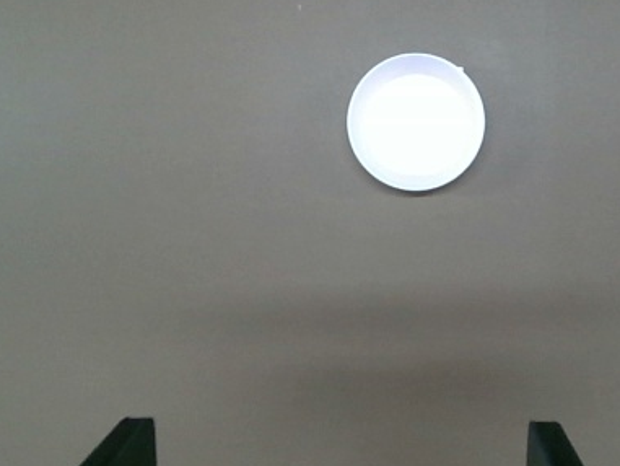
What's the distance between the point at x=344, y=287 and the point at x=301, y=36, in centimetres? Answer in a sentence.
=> I get 23.9 cm.
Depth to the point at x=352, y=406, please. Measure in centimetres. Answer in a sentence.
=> It's roughly 61.8 cm from the lens.
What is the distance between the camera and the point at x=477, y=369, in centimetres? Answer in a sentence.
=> I'd say 59.1 cm.
